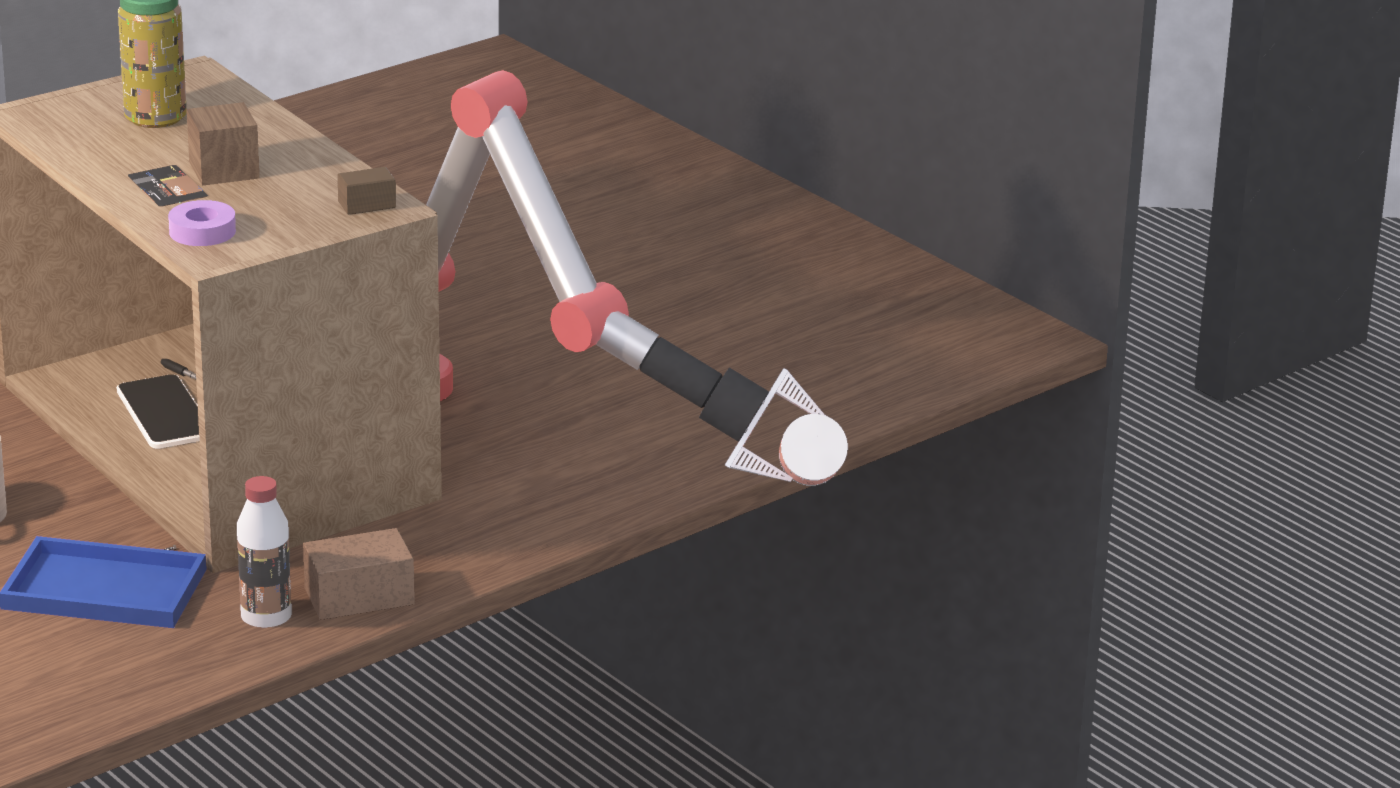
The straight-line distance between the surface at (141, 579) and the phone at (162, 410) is 32cm.
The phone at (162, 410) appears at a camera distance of 384cm.
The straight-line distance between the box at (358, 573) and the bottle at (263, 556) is 10cm.
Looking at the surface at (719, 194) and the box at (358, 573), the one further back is the surface at (719, 194).
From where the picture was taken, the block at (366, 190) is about 357cm away.
